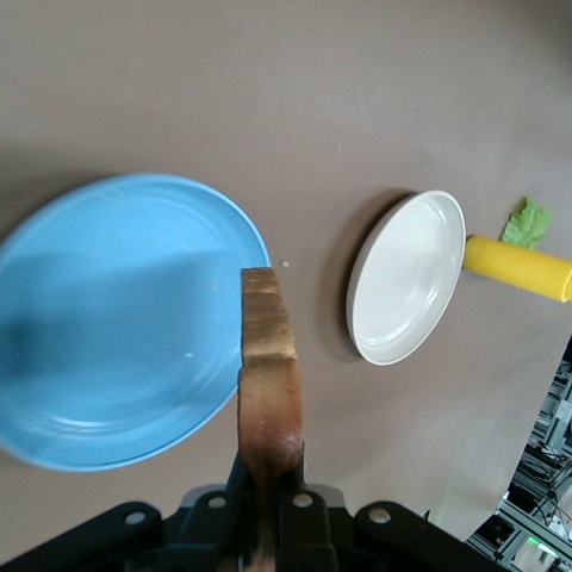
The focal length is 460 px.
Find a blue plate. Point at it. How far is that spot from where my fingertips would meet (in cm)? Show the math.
Where the fingertips would meet: pixel (270, 465), depth ~ 16.4 cm
Blue plate: pixel (98, 336), depth ~ 29.4 cm
Forward = object depth - fingertip depth = 29.4 - 16.4 = 13.0 cm
Right of the fingertips ~ -11.9 cm
Down from the fingertips ~ -3.3 cm
Total distance = sqrt(forward**2 + right**2 + down**2) = sqrt(13.0**2 + (-11.9)**2 + (-3.3)**2) = 17.9 cm
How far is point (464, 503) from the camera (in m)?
1.114
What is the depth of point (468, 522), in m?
1.226
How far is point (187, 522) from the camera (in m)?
0.107
